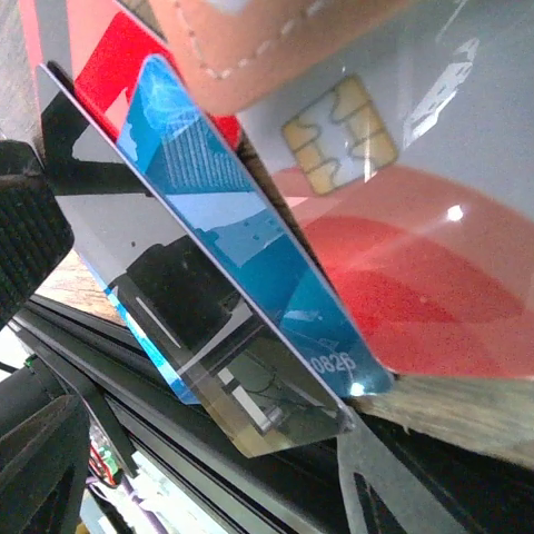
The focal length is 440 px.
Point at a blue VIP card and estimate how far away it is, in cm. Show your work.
Pixel: (189, 167)
Edges: (134, 94), (357, 395)
Apparent size = √((357 - 134)² + (395 - 94)²) = 375 px
True size ≈ 5.5 cm
Distance from the camera = focal length · true size / apparent size = 440 · 5.5 / 375 = 6.5 cm
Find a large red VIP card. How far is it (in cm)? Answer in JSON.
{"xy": [95, 41], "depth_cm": 6.5}
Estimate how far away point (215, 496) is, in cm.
15.8
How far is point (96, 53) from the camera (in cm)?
6.7
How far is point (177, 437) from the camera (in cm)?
15.5
